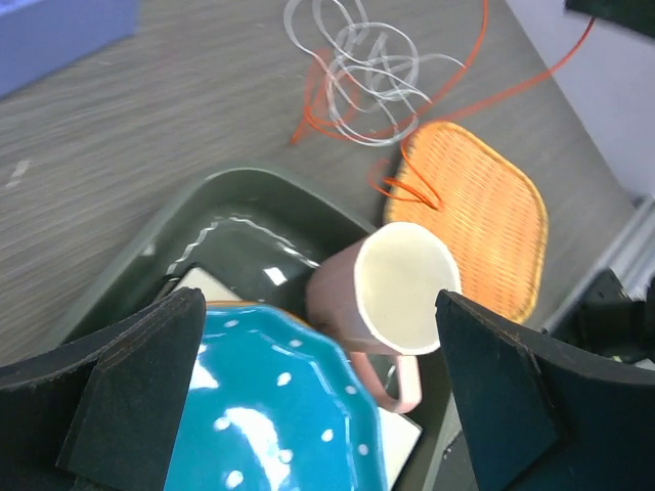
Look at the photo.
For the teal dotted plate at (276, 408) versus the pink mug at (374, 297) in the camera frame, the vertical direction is down.
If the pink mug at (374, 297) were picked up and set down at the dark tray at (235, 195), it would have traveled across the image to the left.
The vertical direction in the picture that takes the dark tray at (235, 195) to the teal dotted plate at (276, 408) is down.
